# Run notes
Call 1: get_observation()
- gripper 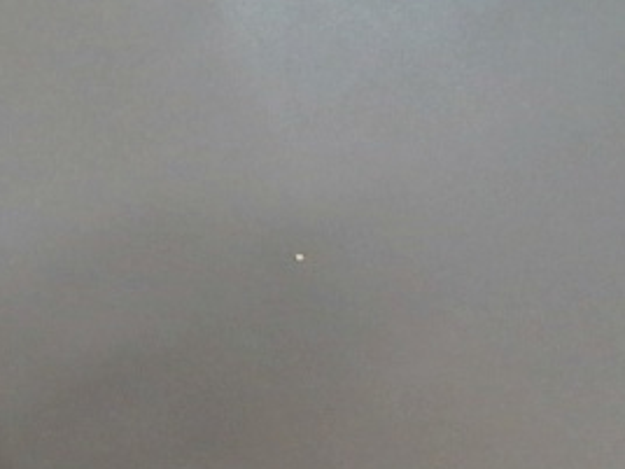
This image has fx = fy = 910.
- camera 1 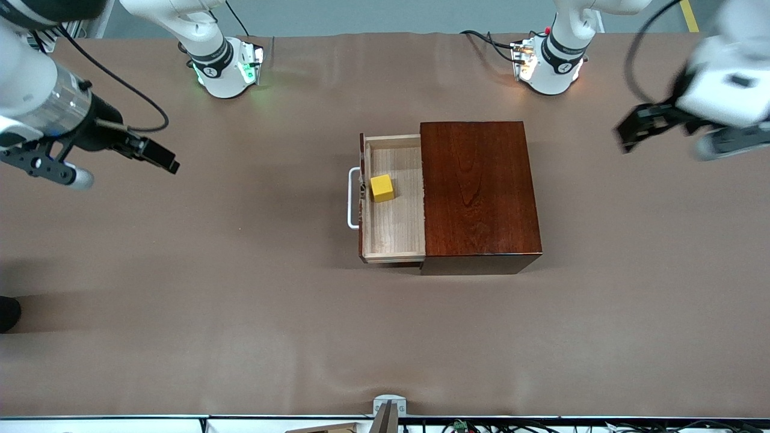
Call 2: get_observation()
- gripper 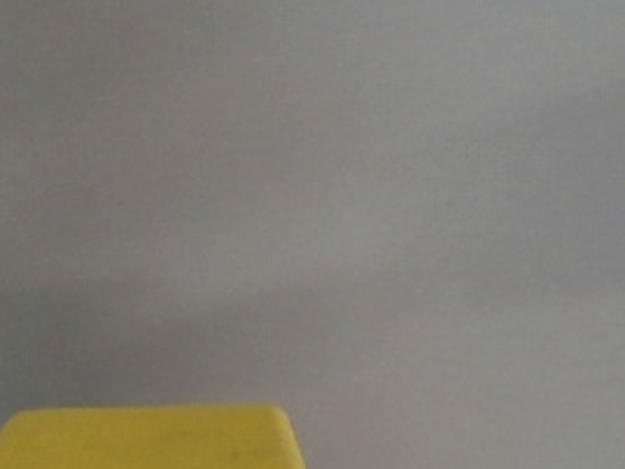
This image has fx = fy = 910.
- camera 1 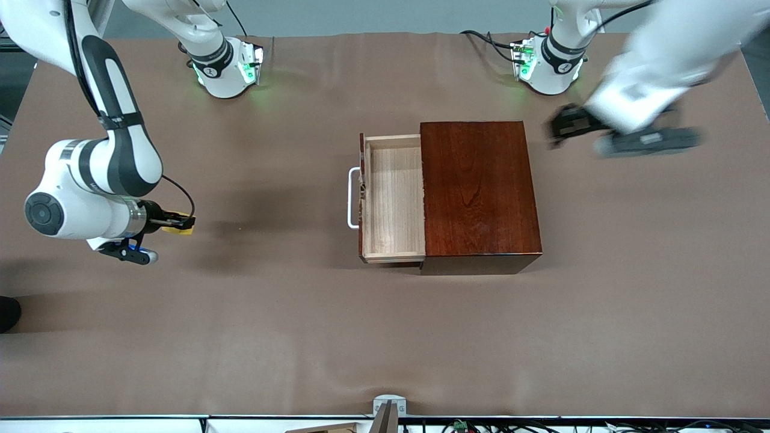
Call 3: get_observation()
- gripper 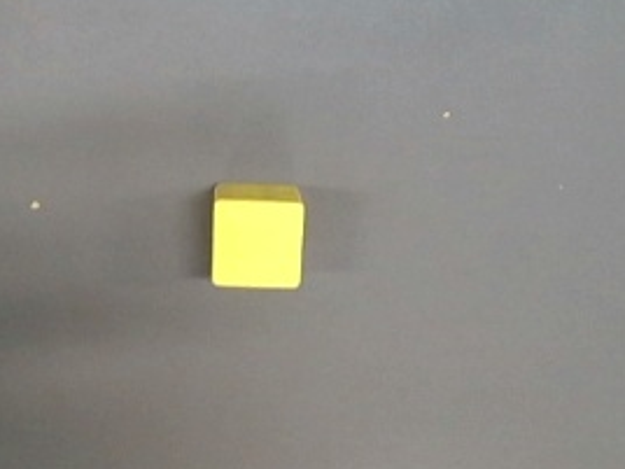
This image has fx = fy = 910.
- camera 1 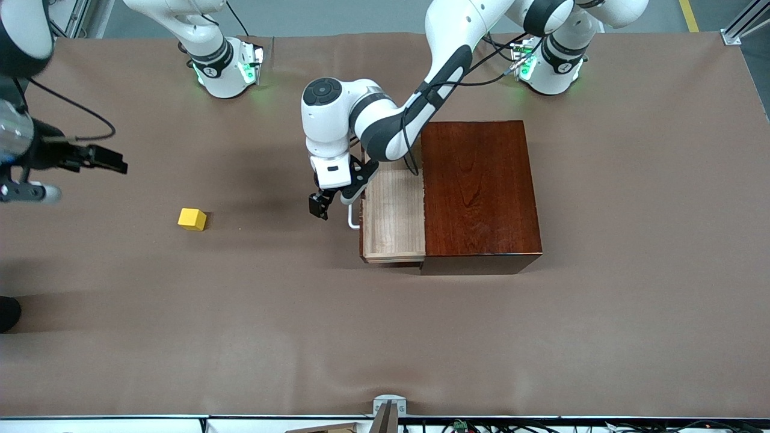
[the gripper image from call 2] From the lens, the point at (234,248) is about 0.252 meters away.
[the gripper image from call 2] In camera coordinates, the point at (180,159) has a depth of 0.241 meters.
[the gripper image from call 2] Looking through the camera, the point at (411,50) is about 0.238 meters away.
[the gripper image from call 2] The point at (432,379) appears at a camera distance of 0.275 meters.
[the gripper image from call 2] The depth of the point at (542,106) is 0.247 meters.
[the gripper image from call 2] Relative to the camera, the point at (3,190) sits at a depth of 0.238 meters.
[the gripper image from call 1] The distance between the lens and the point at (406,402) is 0.600 meters.
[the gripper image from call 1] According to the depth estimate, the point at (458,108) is 0.569 meters from the camera.
